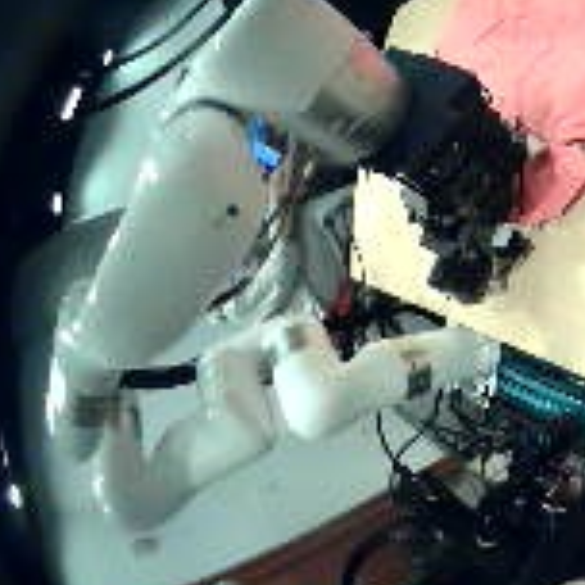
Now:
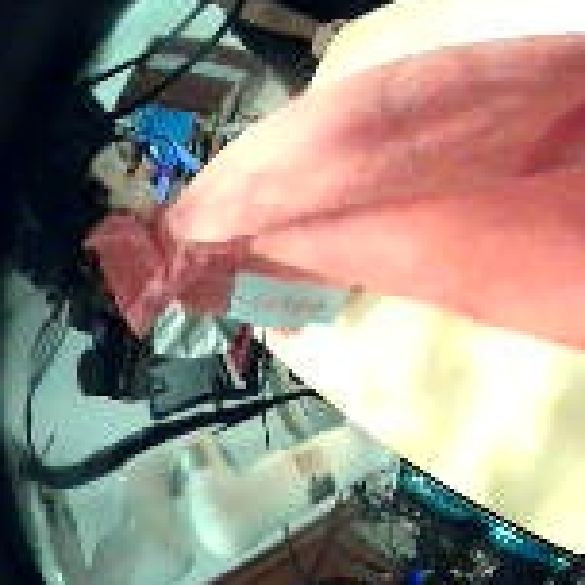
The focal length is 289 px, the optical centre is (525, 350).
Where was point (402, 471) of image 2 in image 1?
[498, 370]
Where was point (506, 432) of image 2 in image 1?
out of view
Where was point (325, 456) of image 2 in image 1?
[425, 346]
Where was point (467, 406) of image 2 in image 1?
[568, 266]
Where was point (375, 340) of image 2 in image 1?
hidden
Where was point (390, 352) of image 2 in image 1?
hidden
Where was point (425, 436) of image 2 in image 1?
[525, 313]
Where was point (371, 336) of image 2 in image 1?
hidden
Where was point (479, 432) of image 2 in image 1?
[580, 292]
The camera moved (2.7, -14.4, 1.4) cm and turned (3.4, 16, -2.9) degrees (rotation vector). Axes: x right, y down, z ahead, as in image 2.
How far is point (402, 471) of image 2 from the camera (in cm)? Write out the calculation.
Match in image 1: (498, 370)
Lens distortion: too large to triangulate
Depth by eye ~ 45.5 cm
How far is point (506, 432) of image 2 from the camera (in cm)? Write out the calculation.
Match in image 1: out of view, so can't triangulate
Depth by eye ~ 31.5 cm
